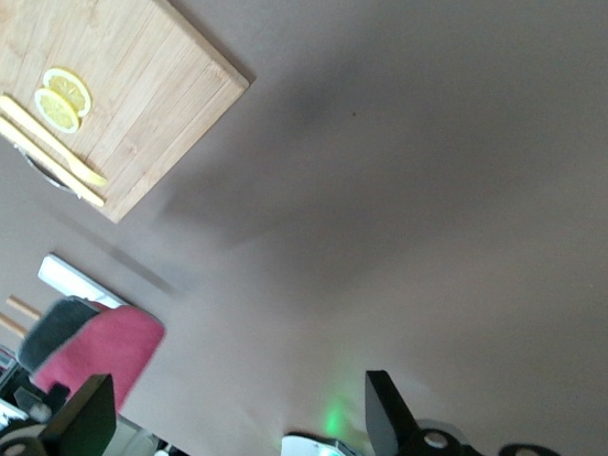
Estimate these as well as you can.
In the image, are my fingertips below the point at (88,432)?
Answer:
no
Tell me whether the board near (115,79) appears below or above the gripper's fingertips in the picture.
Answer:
above
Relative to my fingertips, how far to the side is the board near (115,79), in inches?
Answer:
5.8 inches left
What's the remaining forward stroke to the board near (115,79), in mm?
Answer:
approximately 301 millimetres
